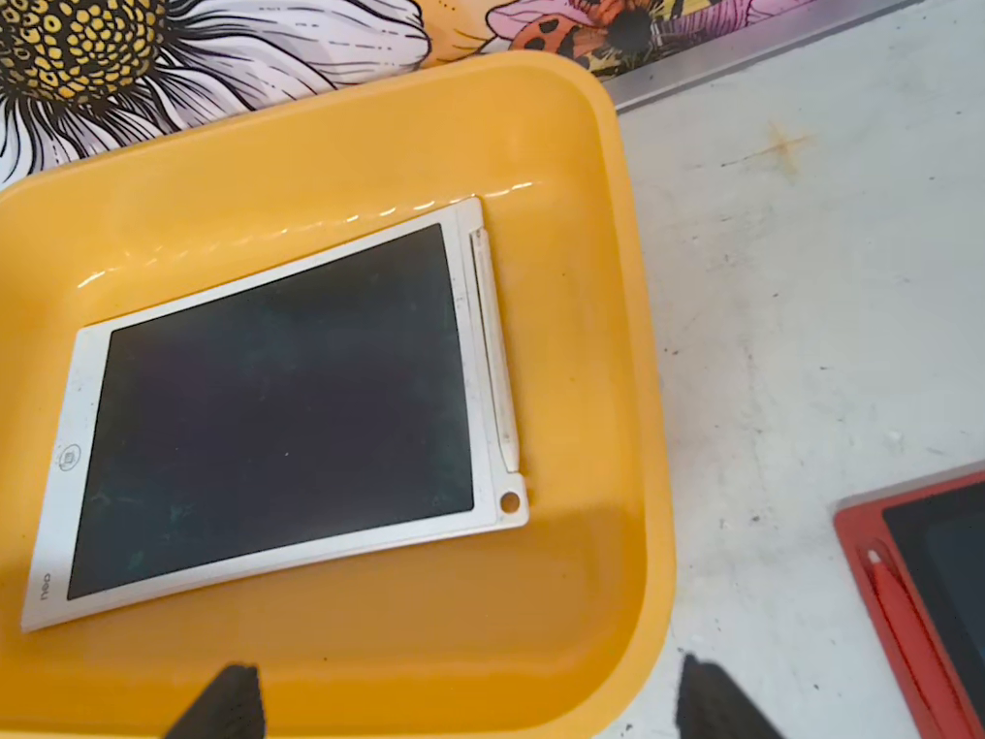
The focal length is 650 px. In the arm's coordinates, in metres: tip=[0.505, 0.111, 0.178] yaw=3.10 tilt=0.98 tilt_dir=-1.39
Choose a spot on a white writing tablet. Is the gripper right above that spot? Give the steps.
White writing tablet: pixel (281, 417)
Where the gripper would land: (589, 688)
Error right in the image ≈ -0.149 m
Error up in the image ≈ 0.107 m
Image right, in the arm's axes = (cos(yaw), sin(yaw)) = (cos(3.10), sin(3.10)) = (-0.999, 0.042)
Image up, in the arm's axes = (-sin(yaw), cos(yaw)) = (-0.042, -0.999)
Move = error right × image right + error up × image up = -0.149 × (-0.999, 0.042) + 0.107 × (-0.042, -0.999) = (0.144, -0.113) m
New position = tip + move = (0.505, 0.111) + (0.144, -0.113) = (0.649, -0.002) m
Distance to move = √(0.144² + (-0.113)²) = 0.183 m
Lined up (within 0.02 m)? 0.183 ≥ 0.02, so no
